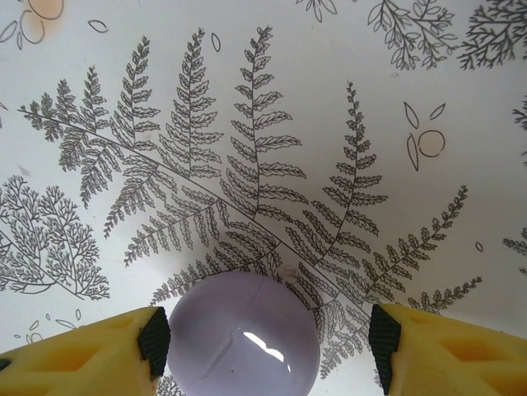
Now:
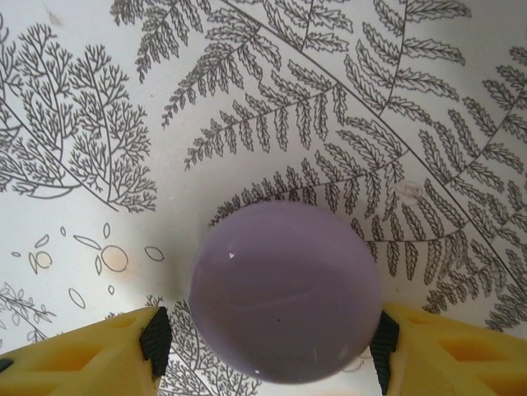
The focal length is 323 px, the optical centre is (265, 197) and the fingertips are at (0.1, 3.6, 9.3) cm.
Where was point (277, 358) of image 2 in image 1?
out of view
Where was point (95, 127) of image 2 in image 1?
[60, 241]
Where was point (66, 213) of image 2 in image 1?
[48, 303]
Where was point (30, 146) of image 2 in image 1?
[18, 257]
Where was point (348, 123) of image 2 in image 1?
[232, 226]
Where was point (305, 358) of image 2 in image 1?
out of view
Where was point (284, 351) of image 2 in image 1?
out of view
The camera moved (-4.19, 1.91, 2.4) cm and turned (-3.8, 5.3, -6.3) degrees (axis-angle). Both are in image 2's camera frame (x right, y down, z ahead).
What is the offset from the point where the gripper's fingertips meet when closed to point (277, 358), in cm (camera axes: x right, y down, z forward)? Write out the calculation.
Same point in image 1: out of view, so can't triangulate
Depth by eye: about 7.7 cm
Right of the camera = (x - centre x) * depth / focal length = (277 - 265) * 7.7 / 323 = 0.3 cm
Down from the camera = (y - centre y) * depth / focal length = (358 - 197) * 7.7 / 323 = 3.8 cm
From the fingertips = (right, down, depth) - fingertips = (0.3, 3.8, 7.7) - (0.1, 3.6, 9.3) = (0.2, 0.2, -1.6) cm
Between the fingers? yes
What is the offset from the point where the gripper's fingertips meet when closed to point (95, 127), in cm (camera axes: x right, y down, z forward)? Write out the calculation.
Same point in image 1: (60, 241)
Lens distortion: small
Without the rotation = (60, 241) rotated by (3.8, -5.3, 6.3) degrees = (14, 196)
Shift in x = 14 - 95 = -81 px
Pixels from centre = 14 - 265 = -251 px
Depth = (focal length * move right - pixels from centre * move ahead) / shift = (323 * (-4.19) - (-251) * 2.4) / (-81) = (-1353.37 - (-602.4)) / (-81) = -750.97 / (-81) = 9.3 cm
Right of the camera = (x - centre x) * depth / focal length = (95 - 265) * 9.3 / 323 = -4.9 cm
Down from the camera = (y - centre y) * depth / focal length = (127 - 197) * 9.3 / 323 = -2.0 cm
From the fingertips = (right, down, depth) - fingertips = (-4.9, -2.0, 9.3) - (0.1, 3.6, 9.3) = (-5.0, -5.6, 0.0) cm
Between the fingers? no
